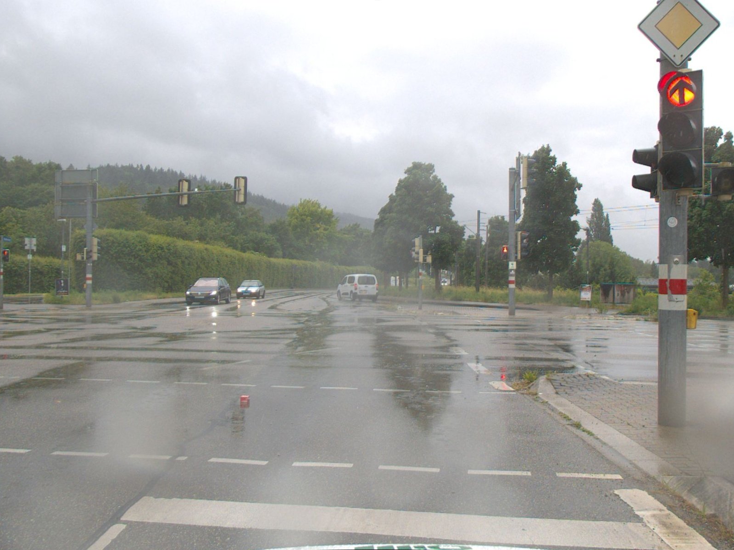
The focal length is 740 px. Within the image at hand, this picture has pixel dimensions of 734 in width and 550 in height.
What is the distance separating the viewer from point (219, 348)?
15431 mm

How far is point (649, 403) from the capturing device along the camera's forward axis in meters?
8.74

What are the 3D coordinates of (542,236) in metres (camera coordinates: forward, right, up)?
(46.62, 11.11, 2.32)

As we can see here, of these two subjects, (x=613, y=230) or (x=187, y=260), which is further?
(x=187, y=260)

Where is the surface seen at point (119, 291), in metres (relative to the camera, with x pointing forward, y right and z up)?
(48.89, -16.28, -1.05)

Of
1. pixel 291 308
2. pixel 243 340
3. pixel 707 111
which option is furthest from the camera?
pixel 291 308

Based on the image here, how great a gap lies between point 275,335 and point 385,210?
4645 centimetres

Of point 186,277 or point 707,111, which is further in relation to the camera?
point 186,277

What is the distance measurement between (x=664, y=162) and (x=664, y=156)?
0.50 metres

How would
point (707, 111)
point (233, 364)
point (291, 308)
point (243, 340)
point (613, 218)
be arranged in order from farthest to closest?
point (291, 308) → point (243, 340) → point (233, 364) → point (613, 218) → point (707, 111)

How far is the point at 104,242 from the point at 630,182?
44.8 metres

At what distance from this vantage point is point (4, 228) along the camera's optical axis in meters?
78.4

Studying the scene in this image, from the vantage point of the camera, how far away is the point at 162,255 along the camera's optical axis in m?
52.0

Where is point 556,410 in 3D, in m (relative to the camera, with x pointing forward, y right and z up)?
(8.41, 2.16, -1.47)

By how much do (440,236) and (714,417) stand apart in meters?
44.4

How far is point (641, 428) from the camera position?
7.53 m

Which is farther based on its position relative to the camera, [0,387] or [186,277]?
[186,277]

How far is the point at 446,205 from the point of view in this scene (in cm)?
5305

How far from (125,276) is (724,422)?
150ft

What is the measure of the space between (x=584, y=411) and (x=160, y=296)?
133 feet

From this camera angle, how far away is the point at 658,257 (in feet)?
24.9

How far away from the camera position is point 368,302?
50124mm

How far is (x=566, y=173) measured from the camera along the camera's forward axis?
145ft
